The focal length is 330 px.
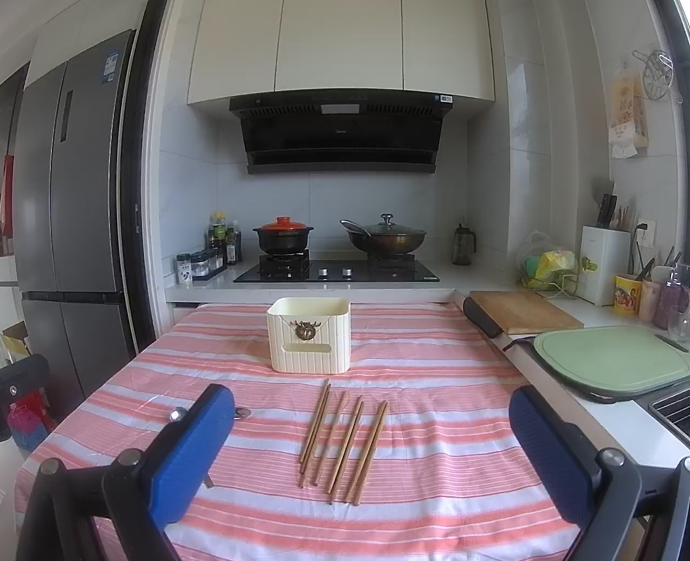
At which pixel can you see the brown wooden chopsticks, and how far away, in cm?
(346, 442), 44.1 cm

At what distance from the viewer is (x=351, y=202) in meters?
1.60

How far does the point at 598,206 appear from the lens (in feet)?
2.98

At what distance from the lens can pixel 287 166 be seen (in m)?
1.48

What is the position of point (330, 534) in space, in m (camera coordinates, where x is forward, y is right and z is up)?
(0.278, -0.021, -0.268)

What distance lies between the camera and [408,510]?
1.017ft

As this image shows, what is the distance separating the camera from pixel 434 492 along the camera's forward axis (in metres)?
0.33

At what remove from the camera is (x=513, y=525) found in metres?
0.26

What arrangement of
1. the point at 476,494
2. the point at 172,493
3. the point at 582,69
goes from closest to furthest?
the point at 172,493 → the point at 476,494 → the point at 582,69

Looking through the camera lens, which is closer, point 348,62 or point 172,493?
point 172,493

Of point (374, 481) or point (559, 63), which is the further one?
point (559, 63)

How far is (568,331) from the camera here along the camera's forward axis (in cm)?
61.7

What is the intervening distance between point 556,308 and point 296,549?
83.9cm

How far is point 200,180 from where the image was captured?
4.492 ft

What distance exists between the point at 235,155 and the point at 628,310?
5.852 feet

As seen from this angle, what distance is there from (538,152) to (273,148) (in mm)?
1119

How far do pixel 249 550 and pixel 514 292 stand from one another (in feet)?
3.13

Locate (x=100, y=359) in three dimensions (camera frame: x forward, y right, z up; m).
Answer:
(1.108, -1.053, -0.323)
